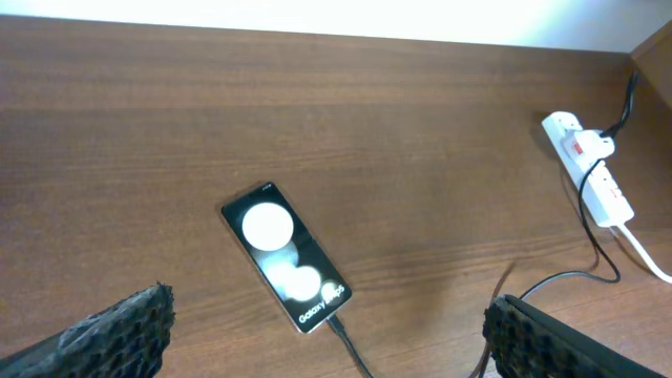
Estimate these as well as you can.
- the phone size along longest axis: 16.4 cm
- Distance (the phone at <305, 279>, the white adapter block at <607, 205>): 48.6 cm
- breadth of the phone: 6.8 cm
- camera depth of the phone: 37.0 cm
